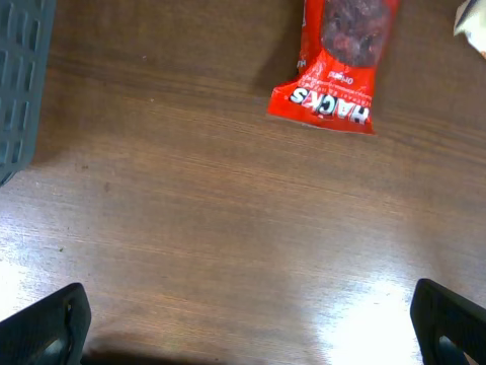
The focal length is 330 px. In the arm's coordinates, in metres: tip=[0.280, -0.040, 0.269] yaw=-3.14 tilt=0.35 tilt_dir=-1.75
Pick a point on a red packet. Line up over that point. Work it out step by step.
Red packet: at (323, 100)
Where the gripper would land: (236, 184)
Error right in the picture ~ 0.090 m
Error up in the picture ~ 0.092 m
Picture right, in the arm's axes = (cos(yaw), sin(yaw)) = (cos(-3.14), sin(-3.14)) = (-1.000, -0.002)
Picture up, in the arm's axes = (-sin(yaw), cos(yaw)) = (0.002, -1.000)
Move = error right * picture right + error up * picture up = 0.090 * (-1.000, -0.002) + 0.092 * (0.002, -1.000) = (-0.090, -0.092) m
Goal = tip + move = (0.280, -0.040) + (-0.090, -0.092) = (0.190, -0.132) m
Distance to move = sqrt((-0.090)**2 + (-0.092)**2) = 0.129 m
Already lined up (within 0.02 m)? 0.129 >= 0.02, so no
